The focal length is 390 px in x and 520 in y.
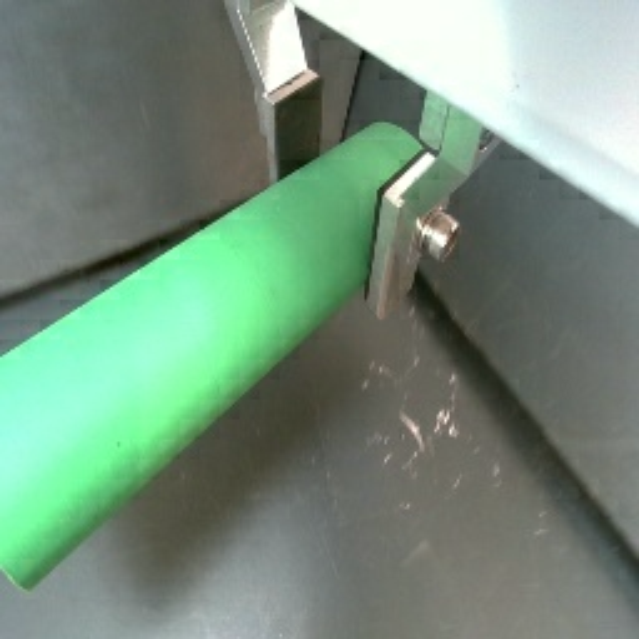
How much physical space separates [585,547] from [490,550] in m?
0.036

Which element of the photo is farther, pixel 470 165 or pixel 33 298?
pixel 33 298

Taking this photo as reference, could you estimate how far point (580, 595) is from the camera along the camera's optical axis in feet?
0.446

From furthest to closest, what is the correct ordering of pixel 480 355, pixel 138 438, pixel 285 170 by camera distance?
pixel 480 355 > pixel 285 170 > pixel 138 438

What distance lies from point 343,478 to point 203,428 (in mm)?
64

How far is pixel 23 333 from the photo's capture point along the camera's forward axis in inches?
7.29

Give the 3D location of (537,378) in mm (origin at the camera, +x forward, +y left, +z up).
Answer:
(158, -92, -17)

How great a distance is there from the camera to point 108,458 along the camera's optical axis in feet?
0.313

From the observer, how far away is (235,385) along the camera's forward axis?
11.5cm

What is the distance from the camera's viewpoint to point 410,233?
0.395ft

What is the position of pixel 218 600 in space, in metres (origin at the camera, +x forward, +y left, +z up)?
(0.133, 0.032, -0.071)

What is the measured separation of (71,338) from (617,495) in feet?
0.590

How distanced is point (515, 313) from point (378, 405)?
0.217 ft

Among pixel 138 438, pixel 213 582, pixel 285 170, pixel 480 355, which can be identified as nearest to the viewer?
pixel 138 438

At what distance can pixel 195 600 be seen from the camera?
0.434 feet

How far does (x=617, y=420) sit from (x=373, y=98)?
17.7cm

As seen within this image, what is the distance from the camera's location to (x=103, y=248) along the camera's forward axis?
20.2 centimetres

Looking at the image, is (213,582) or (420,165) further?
(213,582)

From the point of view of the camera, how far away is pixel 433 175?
0.114m

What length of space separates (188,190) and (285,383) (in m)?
0.101

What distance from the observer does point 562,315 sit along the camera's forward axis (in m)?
0.157

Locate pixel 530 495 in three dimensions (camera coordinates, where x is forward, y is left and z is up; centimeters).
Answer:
(15.3, -8.6, -5.1)
